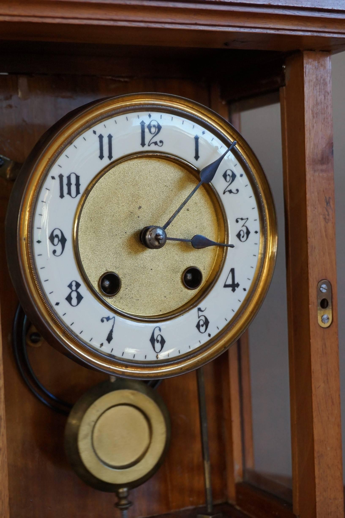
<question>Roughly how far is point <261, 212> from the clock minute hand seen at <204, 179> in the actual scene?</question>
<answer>4.8cm.</answer>
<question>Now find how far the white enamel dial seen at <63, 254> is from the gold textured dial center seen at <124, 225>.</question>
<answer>5.0cm.</answer>
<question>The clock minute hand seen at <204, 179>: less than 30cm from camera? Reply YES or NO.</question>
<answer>NO.</answer>
